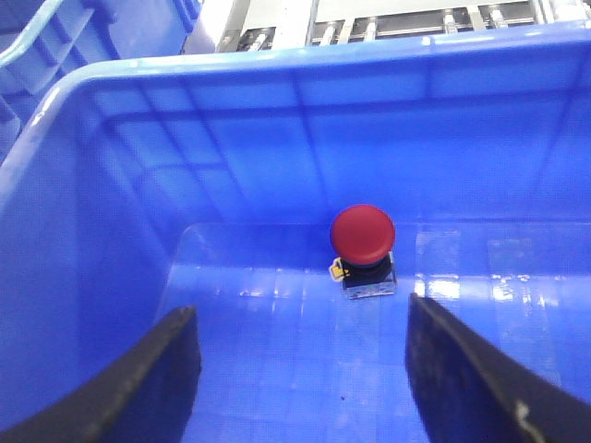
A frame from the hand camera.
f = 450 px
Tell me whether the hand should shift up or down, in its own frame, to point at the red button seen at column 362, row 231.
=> down
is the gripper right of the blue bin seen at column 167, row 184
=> yes
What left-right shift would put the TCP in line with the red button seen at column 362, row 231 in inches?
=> 1.5 inches to the right
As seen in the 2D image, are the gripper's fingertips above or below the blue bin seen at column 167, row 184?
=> below
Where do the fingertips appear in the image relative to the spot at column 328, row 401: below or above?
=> above
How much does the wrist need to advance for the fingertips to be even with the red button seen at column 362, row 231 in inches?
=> 5.6 inches
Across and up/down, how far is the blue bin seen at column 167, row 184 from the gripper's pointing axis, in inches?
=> 3.7 inches to the left, 1.1 inches down
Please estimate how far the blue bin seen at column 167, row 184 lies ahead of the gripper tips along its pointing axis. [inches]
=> 8.7 inches
